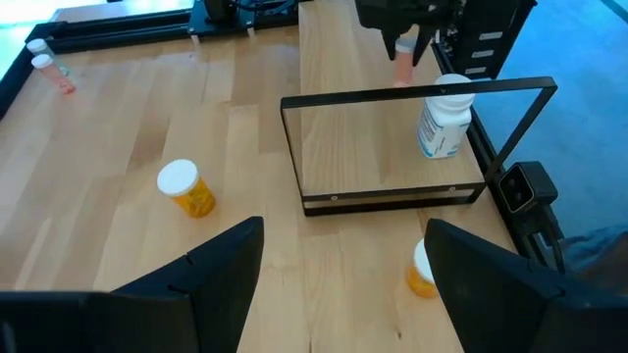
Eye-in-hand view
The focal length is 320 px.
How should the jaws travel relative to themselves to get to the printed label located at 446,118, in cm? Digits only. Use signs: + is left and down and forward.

[-11.7, -0.6, 21.7]

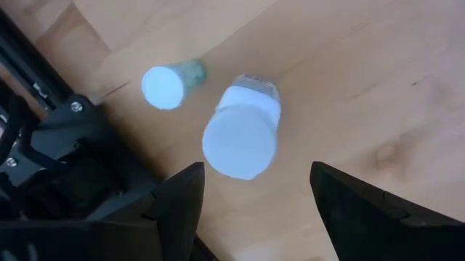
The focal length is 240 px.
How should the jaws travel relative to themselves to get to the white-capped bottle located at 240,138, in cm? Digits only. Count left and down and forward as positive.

[0.7, -1.0, 1.9]

